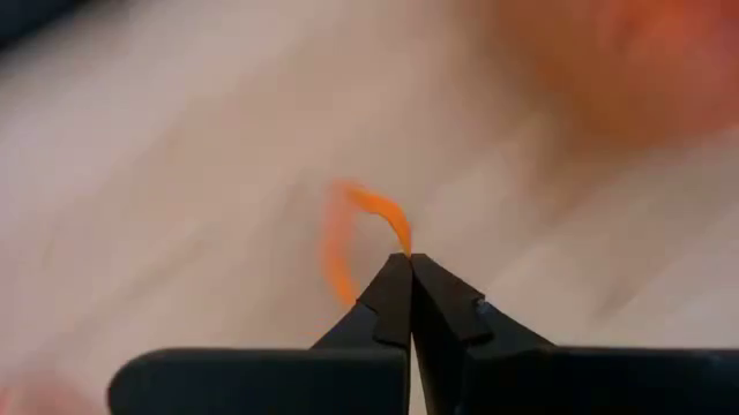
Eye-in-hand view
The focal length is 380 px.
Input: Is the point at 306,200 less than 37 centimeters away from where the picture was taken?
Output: yep
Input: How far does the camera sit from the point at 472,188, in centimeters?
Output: It's roughly 17.4 centimeters from the lens.
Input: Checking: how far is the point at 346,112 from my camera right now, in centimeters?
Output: Around 17.5 centimeters.
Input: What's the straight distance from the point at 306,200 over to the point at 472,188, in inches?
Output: The distance is about 3.0 inches.
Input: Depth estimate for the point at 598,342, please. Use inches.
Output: I'd say 6.6 inches.
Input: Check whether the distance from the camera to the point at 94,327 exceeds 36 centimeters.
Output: nope
